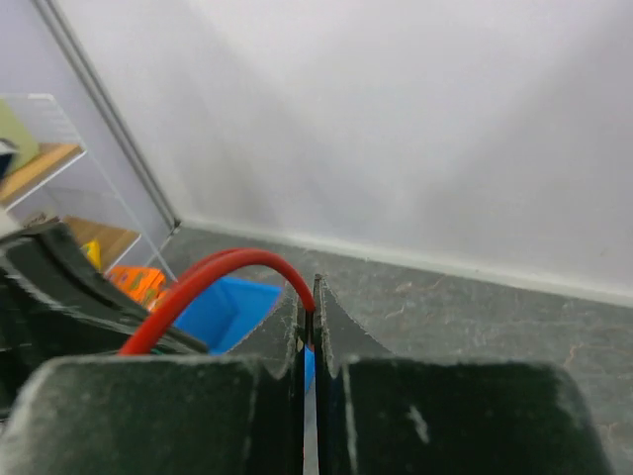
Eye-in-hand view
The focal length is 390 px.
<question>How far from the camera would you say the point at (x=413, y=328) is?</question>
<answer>~69 cm.</answer>
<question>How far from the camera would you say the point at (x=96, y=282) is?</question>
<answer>~23 cm.</answer>
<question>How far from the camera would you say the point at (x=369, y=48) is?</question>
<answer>~55 cm.</answer>
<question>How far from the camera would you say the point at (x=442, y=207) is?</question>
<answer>~69 cm.</answer>
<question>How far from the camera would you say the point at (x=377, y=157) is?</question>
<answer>~68 cm.</answer>
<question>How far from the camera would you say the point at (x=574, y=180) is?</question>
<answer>~56 cm.</answer>
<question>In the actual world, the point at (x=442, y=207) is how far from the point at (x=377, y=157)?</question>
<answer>~15 cm.</answer>
